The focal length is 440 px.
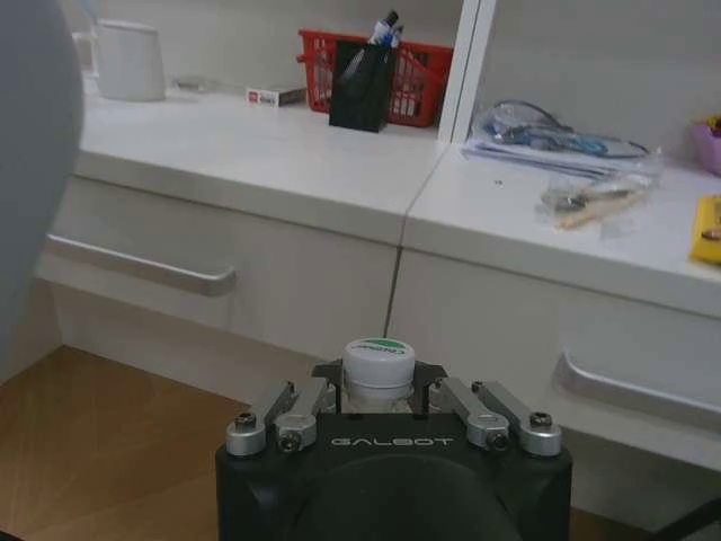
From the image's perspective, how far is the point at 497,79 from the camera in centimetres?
77.1

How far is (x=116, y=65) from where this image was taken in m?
0.62

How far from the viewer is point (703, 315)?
0.29m

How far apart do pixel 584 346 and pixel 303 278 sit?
0.22 m

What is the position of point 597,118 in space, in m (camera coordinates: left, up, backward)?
(-0.410, 0.262, -0.741)

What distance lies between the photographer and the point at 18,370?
3.617 feet

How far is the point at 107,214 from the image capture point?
1.295 ft

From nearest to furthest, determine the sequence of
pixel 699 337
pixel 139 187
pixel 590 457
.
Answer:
pixel 699 337 < pixel 139 187 < pixel 590 457

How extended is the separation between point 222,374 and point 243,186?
0.85 metres

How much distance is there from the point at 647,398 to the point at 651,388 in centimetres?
1.0

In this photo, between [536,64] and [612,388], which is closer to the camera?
[612,388]

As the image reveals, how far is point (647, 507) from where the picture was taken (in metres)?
0.91

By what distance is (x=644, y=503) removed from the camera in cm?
90.9

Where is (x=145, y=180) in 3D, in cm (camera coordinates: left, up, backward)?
(17.8, 7.9, -37.3)

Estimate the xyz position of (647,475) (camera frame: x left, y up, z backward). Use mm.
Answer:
(-591, -409, -885)

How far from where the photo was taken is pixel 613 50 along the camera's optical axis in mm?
697

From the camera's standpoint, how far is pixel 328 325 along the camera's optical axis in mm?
371

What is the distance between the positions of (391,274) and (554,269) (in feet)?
0.38

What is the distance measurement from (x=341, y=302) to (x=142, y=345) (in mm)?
955

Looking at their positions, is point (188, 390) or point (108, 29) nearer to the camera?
point (108, 29)

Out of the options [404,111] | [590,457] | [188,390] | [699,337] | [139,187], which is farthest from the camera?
[188,390]

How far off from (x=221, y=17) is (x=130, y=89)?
369 millimetres

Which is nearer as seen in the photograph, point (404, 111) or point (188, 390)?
point (404, 111)
